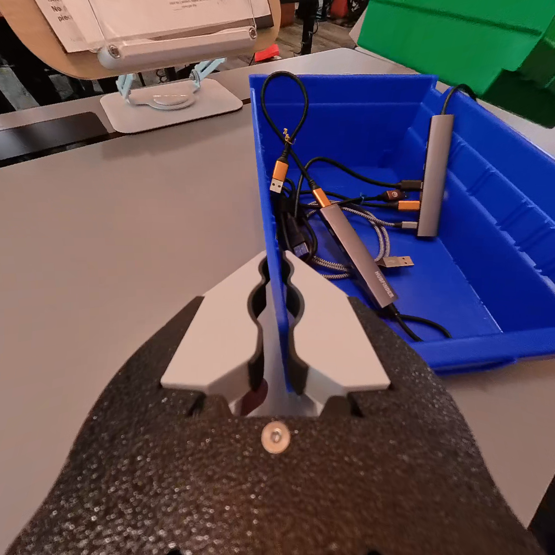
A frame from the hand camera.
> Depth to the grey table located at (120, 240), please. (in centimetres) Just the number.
24.9
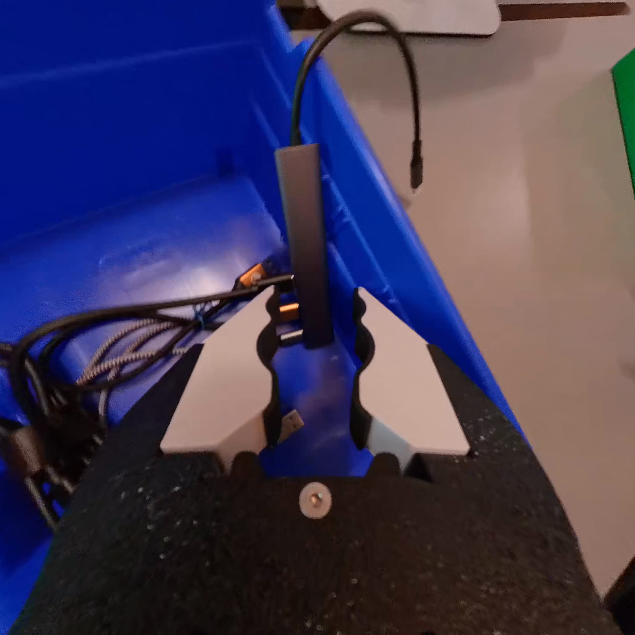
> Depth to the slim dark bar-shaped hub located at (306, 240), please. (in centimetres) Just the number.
14.1
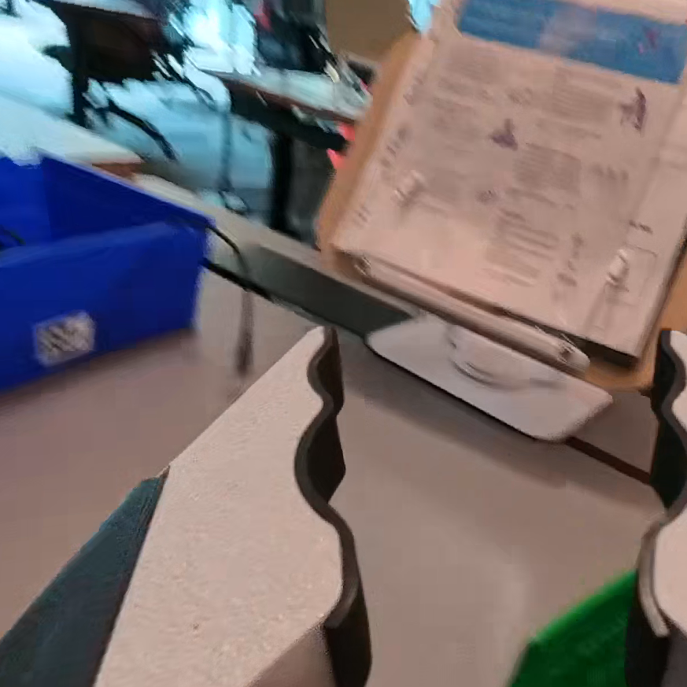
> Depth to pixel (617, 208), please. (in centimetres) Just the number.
48.0
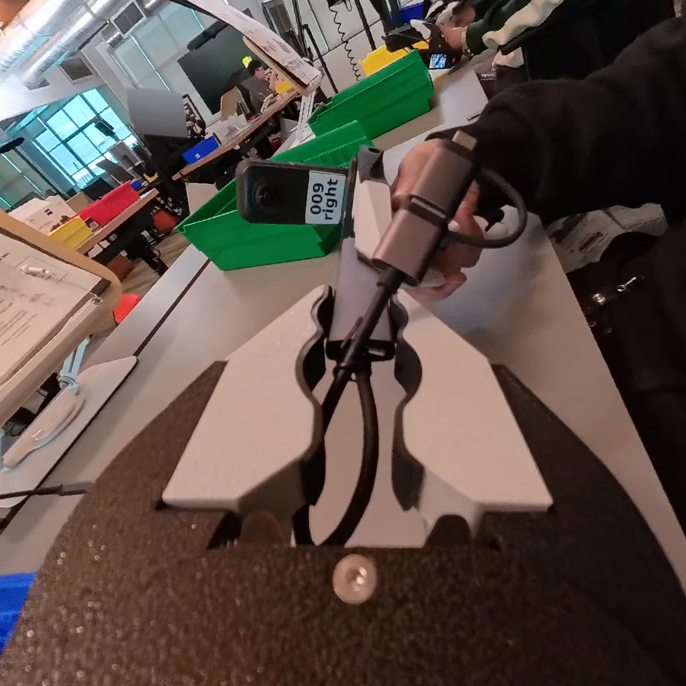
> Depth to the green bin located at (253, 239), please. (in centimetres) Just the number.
54.1
